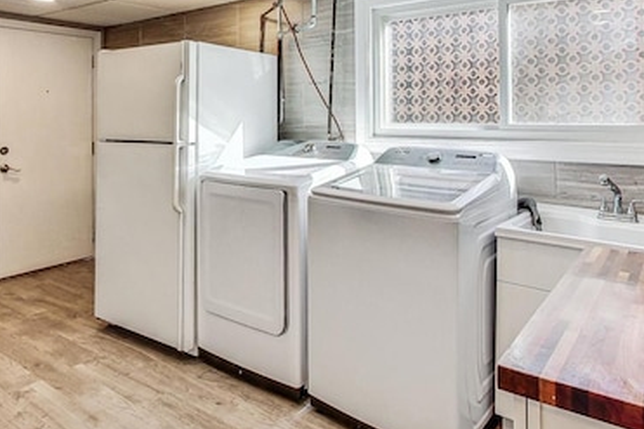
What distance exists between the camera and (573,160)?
243 centimetres

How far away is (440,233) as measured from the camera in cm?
194

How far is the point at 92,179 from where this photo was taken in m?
4.89

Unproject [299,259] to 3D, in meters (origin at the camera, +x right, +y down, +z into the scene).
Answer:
(-0.11, 0.20, 2.50)

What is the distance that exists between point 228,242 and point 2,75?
2.83m

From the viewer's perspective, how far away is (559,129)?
2.51 meters

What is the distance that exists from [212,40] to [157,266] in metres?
1.86

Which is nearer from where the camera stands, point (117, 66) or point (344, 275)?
point (344, 275)

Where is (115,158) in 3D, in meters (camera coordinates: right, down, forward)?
(-1.27, -0.35, 3.15)

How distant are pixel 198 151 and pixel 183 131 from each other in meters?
0.15

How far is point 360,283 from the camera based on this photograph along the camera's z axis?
2.21 metres

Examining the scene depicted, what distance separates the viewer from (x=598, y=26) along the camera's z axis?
2.36 m

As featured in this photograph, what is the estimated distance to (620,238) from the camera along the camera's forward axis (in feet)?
7.26

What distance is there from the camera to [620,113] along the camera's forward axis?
2.35 m

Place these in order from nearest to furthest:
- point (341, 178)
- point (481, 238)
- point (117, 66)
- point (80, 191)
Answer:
point (481, 238) → point (341, 178) → point (117, 66) → point (80, 191)

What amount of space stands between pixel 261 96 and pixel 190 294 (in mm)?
1292

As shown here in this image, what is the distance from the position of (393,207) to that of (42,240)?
3727mm

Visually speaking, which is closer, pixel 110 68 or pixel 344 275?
pixel 344 275

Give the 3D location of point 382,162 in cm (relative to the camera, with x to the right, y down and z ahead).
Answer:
(33, -29, 276)

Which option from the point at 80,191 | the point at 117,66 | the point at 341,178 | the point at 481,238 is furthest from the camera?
the point at 80,191

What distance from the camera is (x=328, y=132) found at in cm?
330

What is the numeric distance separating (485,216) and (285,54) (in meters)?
1.94
